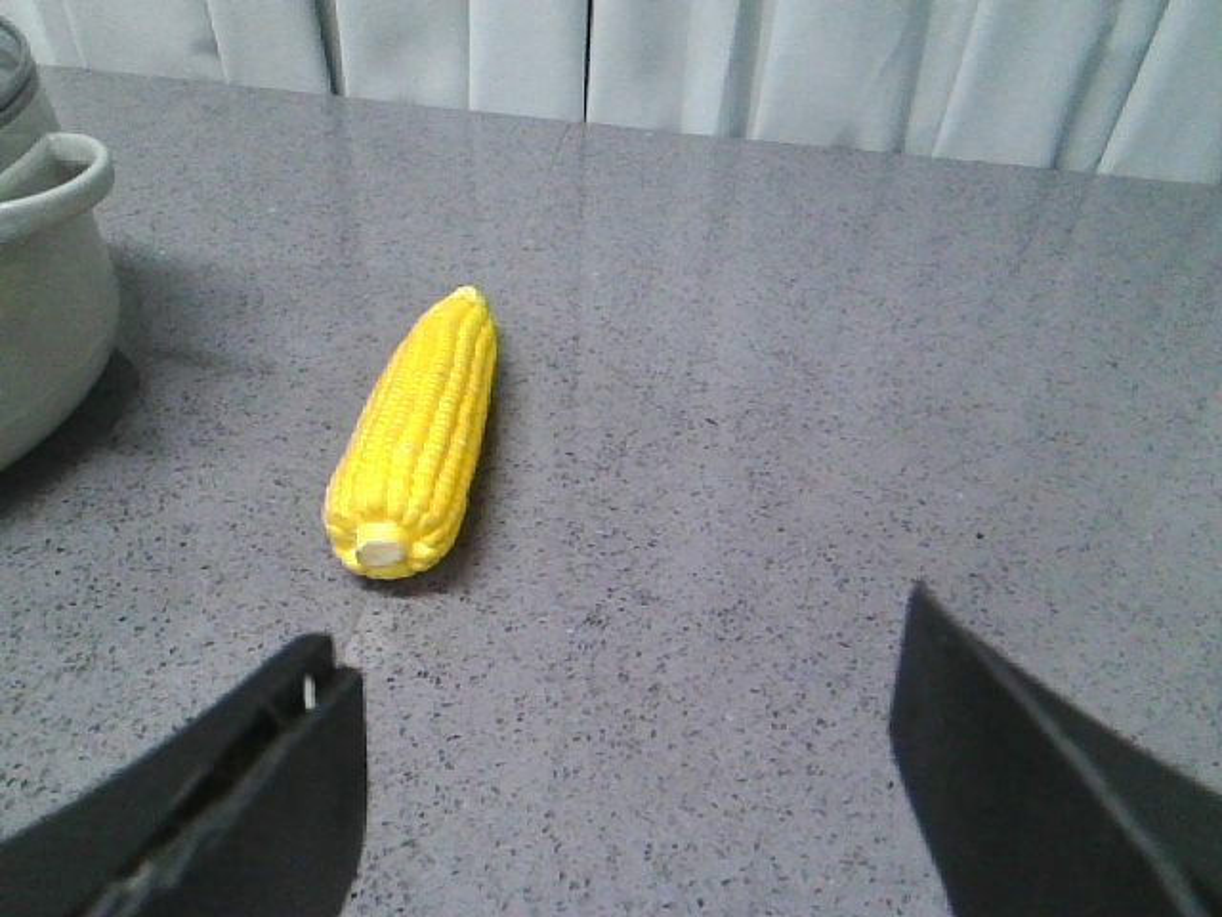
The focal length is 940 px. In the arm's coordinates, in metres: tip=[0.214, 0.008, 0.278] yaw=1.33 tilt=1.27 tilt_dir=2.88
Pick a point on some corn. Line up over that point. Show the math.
Corn: pixel (401, 482)
Spot straight below the gripper: below the picture
Error right in the picture ≈ -0.071 m
Error up in the picture ≈ 0.177 m
Picture right, in the arm's axes = (cos(yaw), sin(yaw)) = (cos(1.33), sin(1.33)) = (0.238, 0.971)
Picture up, in the arm's axes = (-sin(yaw), cos(yaw)) = (-0.971, 0.238)
Move = error right × picture right + error up × picture up = -0.071 × (0.238, 0.971) + 0.177 × (-0.971, 0.238) = (-0.189, -0.027) m
Target = tip + move = (0.214, 0.008) + (-0.189, -0.027) = (0.025, -0.019) m
Distance to move = √((-0.189)² + (-0.027)²) = 0.191 m
Lined up already (within 0.02 m)? 0.191 ≥ 0.02, so no
